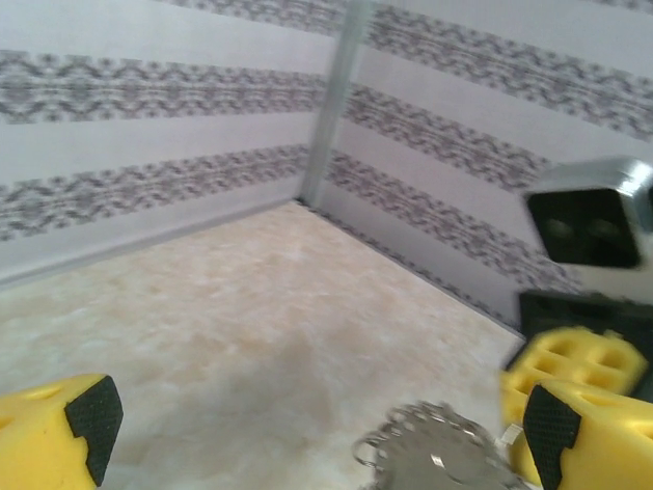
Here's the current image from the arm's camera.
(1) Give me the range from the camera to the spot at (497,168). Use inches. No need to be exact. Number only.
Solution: 26
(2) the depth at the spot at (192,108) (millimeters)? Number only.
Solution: 568
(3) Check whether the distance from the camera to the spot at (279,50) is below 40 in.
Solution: Yes
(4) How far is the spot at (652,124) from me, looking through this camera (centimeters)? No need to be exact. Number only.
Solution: 54
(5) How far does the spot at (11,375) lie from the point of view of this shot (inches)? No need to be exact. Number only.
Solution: 14
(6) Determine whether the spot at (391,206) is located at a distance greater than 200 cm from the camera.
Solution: No
